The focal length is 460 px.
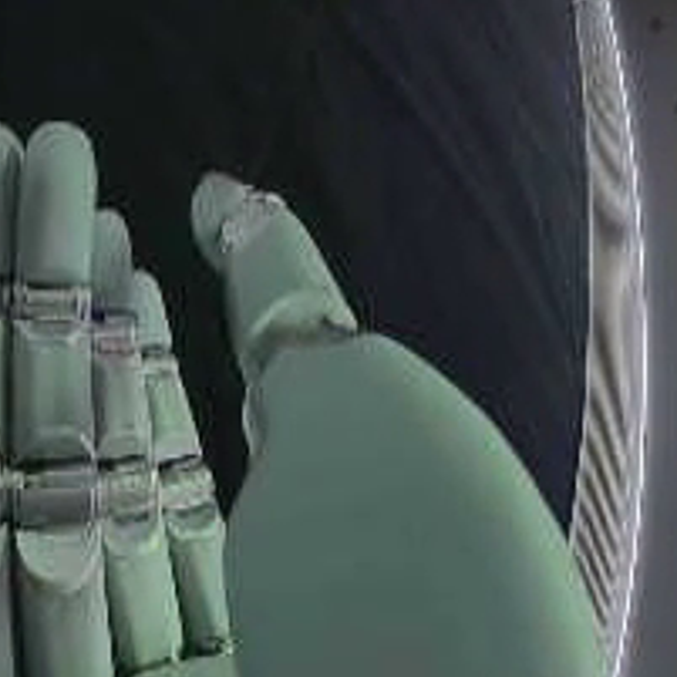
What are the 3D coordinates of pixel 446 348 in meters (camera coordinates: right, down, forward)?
(0.235, 0.016, 0.982)

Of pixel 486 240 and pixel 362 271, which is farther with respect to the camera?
pixel 486 240

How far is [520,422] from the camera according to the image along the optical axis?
116.8 cm

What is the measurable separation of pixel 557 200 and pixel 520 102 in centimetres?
29.7

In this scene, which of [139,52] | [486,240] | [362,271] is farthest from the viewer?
[486,240]

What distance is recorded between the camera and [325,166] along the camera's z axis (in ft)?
2.65

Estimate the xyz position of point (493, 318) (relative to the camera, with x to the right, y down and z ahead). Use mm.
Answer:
(391, -43, 1119)

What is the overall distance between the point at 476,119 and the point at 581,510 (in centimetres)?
98.6

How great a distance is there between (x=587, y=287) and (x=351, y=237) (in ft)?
3.94

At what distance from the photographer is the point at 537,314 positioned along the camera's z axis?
1.28 m

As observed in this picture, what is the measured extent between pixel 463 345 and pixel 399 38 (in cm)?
59.1

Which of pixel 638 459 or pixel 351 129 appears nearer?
pixel 351 129

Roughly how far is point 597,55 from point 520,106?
1.18 meters

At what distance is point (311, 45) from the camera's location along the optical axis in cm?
81.4

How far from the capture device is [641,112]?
6.003ft

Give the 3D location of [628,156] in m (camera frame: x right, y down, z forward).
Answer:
(1.328, -0.666, 1.812)

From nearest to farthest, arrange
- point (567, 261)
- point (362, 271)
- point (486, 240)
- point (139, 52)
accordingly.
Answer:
point (139, 52), point (362, 271), point (486, 240), point (567, 261)

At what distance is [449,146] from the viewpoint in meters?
1.07

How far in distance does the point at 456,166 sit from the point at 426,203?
0.17 m

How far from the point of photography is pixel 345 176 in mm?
837

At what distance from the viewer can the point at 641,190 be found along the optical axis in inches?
68.47

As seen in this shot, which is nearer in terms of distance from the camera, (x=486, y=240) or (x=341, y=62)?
(x=341, y=62)

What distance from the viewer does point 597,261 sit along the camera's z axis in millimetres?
1623
